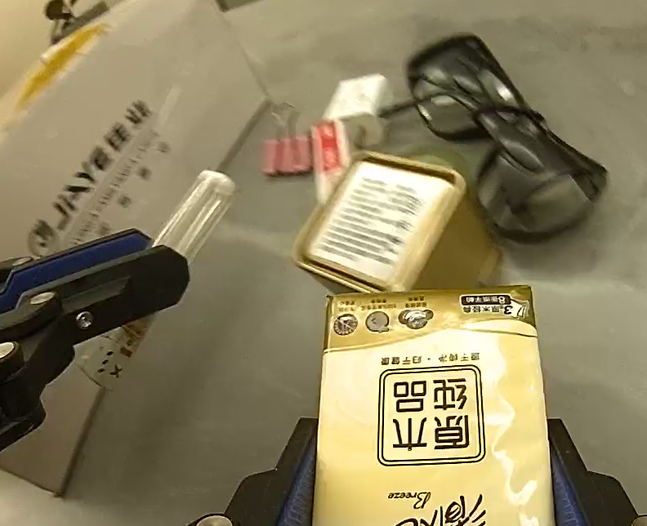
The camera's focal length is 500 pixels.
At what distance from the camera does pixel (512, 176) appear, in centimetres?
19.0 cm.

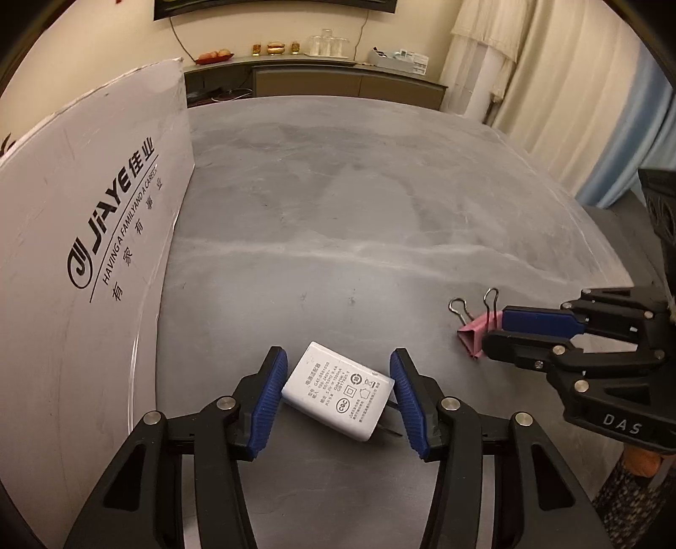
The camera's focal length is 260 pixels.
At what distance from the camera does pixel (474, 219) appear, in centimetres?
22.4 cm.

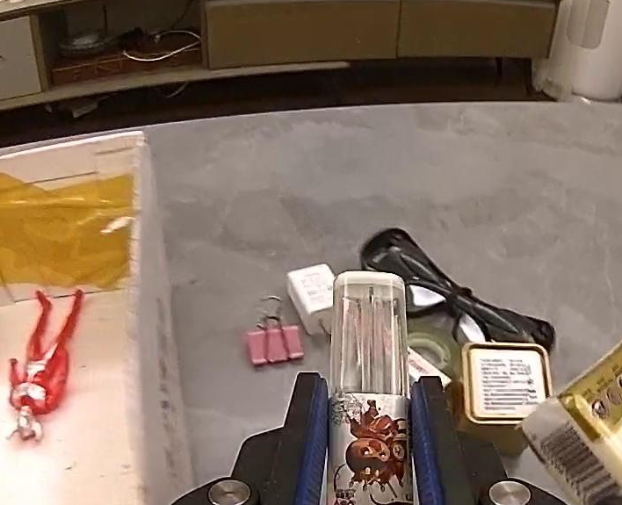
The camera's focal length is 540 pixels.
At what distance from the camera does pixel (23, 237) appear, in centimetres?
33.4 cm.

